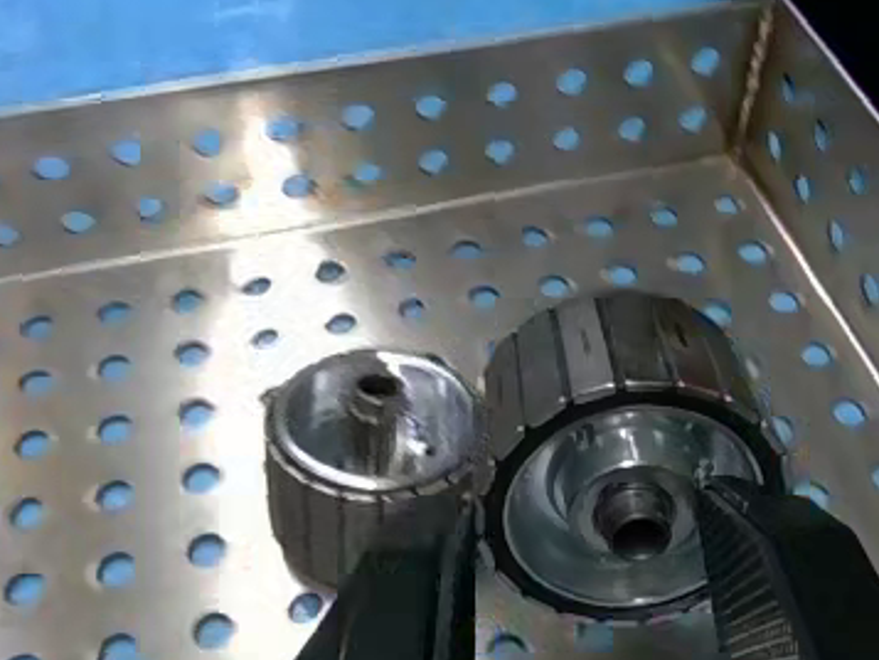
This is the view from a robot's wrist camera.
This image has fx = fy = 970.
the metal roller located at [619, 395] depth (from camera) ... 10.9 cm.
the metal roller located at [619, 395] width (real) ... 3.4 cm.
